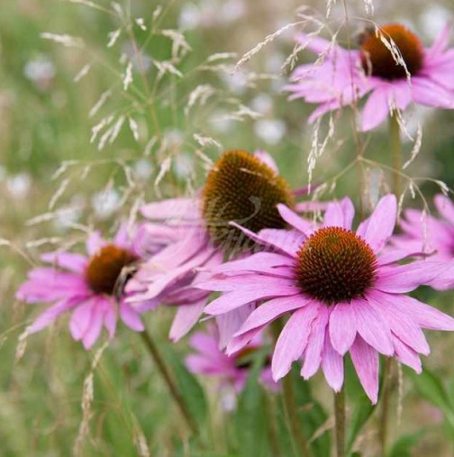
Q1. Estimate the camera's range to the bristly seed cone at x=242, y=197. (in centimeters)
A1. Estimated at 47.0 cm.

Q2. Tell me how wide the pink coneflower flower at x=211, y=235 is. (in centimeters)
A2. Around 7.7 cm, I'd say.

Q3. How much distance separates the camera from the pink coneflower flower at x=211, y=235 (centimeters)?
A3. 47.3 cm.

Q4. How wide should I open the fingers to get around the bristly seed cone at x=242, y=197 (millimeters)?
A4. Approximately 36 mm.

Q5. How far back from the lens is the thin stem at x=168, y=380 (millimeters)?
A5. Roughly 504 mm.

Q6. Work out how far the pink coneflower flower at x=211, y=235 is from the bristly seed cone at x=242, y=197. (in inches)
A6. It's about 0.8 in.

